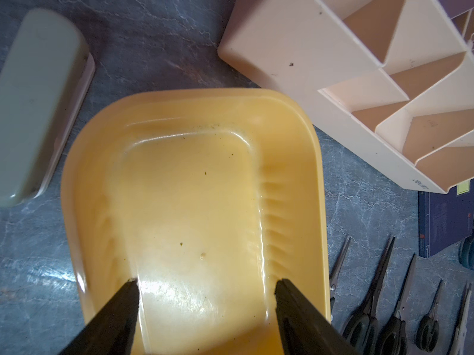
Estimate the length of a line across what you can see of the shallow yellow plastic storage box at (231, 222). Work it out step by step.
Real size ~ 16.6 cm
Edge pixels: (66, 229), (325, 219)
Size in the image = sqrt((325 - 66)**2 + (229 - 219)**2) = 259 px
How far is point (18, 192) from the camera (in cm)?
11.0
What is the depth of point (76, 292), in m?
0.15
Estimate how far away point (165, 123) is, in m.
0.16
